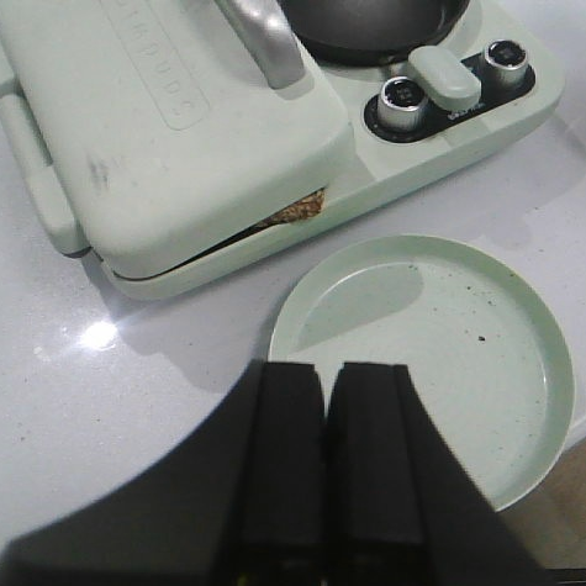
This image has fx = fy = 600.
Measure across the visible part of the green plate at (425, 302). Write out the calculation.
Real size ≈ 18.1 cm
Edge pixels: (318, 265), (567, 430)
Size in the image = √((567 − 318)² + (430 − 265)²) = 299 px
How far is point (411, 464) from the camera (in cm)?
8.5
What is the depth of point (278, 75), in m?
0.345
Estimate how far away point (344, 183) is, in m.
0.389
